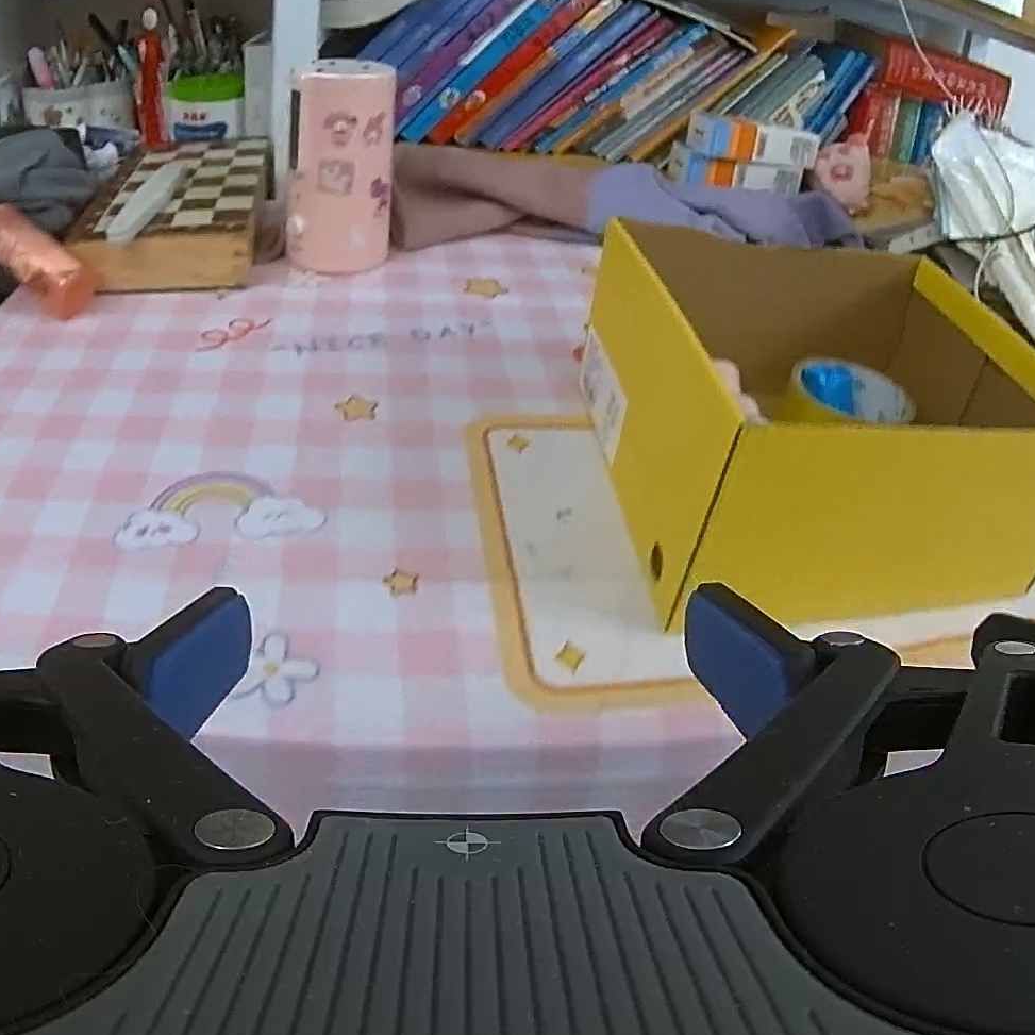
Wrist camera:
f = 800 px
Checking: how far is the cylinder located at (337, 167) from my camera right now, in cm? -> 55.2
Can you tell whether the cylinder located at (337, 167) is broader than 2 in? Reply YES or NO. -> YES
